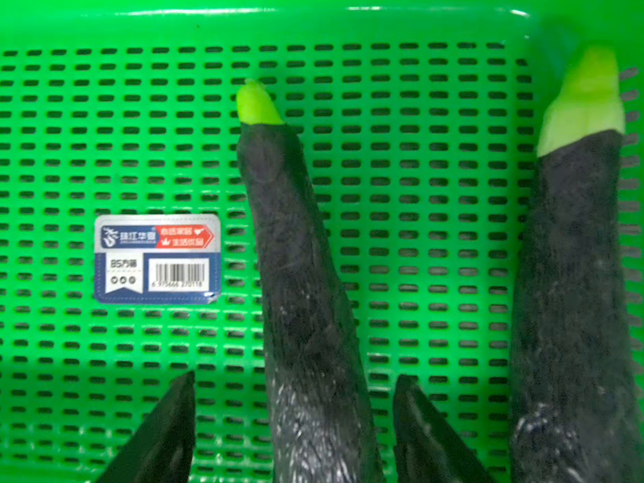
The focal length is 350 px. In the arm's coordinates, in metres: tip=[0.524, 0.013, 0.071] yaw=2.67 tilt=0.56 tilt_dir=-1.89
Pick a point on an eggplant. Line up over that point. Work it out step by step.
Eggplant: pixel (304, 283)
Going straight down, the gripper lands at: (311, 338)
Error right in the image ≈ 0.001 m
Error up in the image ≈ 0.026 m
Image right, in the arm's axes = (cos(yaw), sin(yaw)) = (cos(2.67), sin(2.67)) = (-0.891, 0.454)
Image up, in the arm's axes = (-sin(yaw), cos(yaw)) = (-0.454, -0.891)
Move = error right × image right + error up × image up = 0.001 × (-0.891, 0.454) + 0.026 × (-0.454, -0.891) = (-0.013, -0.023) m
Goal = tip + move = (0.524, 0.013) + (-0.013, -0.023) = (0.511, -0.010) m
Length of the move = √((-0.013)² + (-0.023)²) = 0.026 m
Lined up before moving (within 0.02 m)? 0.026 ≥ 0.02, so no
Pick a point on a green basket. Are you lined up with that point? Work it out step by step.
Green basket: pixel (38, 124)
Going straight down, the gripper lands at: (311, 338)
Error right in the image ≈ -0.121 m
Error up in the image ≈ 0.083 m
Image right, in the arm's axes = (cos(yaw), sin(yaw)) = (cos(2.67), sin(2.67)) = (-0.891, 0.454)
Image up, in the arm's axes = (-sin(yaw), cos(yaw)) = (-0.454, -0.891)
Move = error right × image right + error up × image up = -0.121 × (-0.891, 0.454) + 0.083 × (-0.454, -0.891) = (0.070, -0.129) m
Goal = tip + move = (0.524, 0.013) + (0.070, -0.129) = (0.594, -0.116) m
Length of the move = √(0.070² + (-0.129)²) = 0.147 m
Lined up (within 0.02 m)? 0.147 ≥ 0.02, so no
